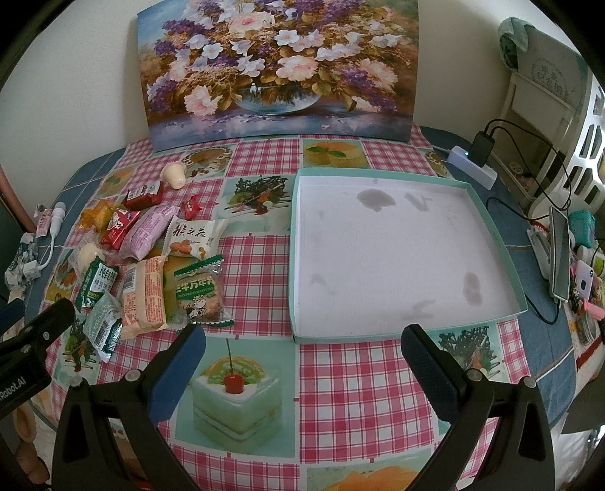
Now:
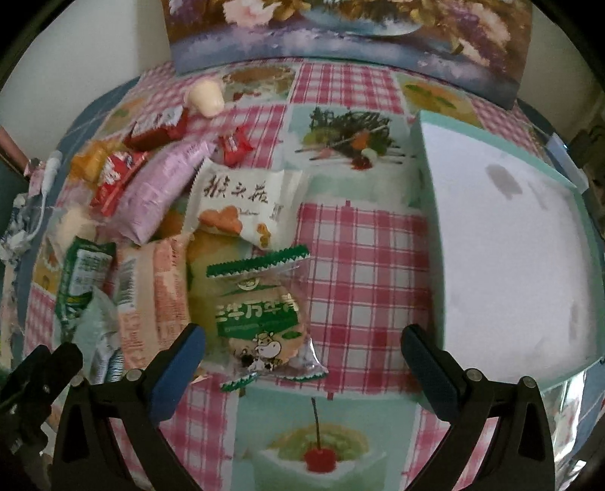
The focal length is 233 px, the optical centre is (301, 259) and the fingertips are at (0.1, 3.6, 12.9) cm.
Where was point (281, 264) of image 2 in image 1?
[210, 265]
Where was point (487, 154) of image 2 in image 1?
[361, 184]
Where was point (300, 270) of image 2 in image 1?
[222, 271]
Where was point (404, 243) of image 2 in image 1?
[281, 250]
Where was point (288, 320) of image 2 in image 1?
[209, 288]
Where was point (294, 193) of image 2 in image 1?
[219, 231]
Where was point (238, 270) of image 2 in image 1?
[188, 270]
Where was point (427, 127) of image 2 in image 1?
[304, 179]
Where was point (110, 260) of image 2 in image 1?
[116, 275]
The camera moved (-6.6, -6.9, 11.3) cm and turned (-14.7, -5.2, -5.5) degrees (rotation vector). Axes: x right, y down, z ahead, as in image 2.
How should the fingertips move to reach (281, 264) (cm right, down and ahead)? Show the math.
Match in image 1: (210, 265)
Lens distortion: small
With the camera's turn undone = (210, 265) rotated by (14.7, 5.2, 5.5) degrees = (234, 197)
Parallax in y = 197 - 264 = -67 px
Pixels from centre = 197 - 259 = -62 px
Depth = (focal length * move down - pixels from centre * move ahead) / parallax = (233 * (-6.9) - (-62) * 11.3) / (-67) = (-1607.7 - (-700.6)) / (-67) = -907.1 / (-67) = 13.5 cm
Right of the camera = (x - centre x) * depth / focal length = (281 - 301) * 13.5 / 233 = -1.2 cm
Down from the camera = (y - centre y) * depth / focal length = (264 - 259) * 13.5 / 233 = 0.3 cm
From the fingertips = (right, down, depth) - fingertips = (-1.2, 0.3, 13.5) - (0.1, 3.6, 12.9) = (-1.3, -3.3, 0.6) cm
Would closing now pinch that exact spot? no
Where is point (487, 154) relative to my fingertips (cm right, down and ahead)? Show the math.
Match in image 1: (361, 184)
Lens distortion: too large to triangulate
Depth: about 16.8 cm
Right of the camera: about 19.7 cm
Down from the camera: about -11.2 cm
From the fingertips = (right, down, depth) - fingertips = (19.7, -11.2, 16.8) - (0.1, 3.6, 12.9) = (19.6, -14.8, 3.9) cm
Would closing now pinch that exact spot? no
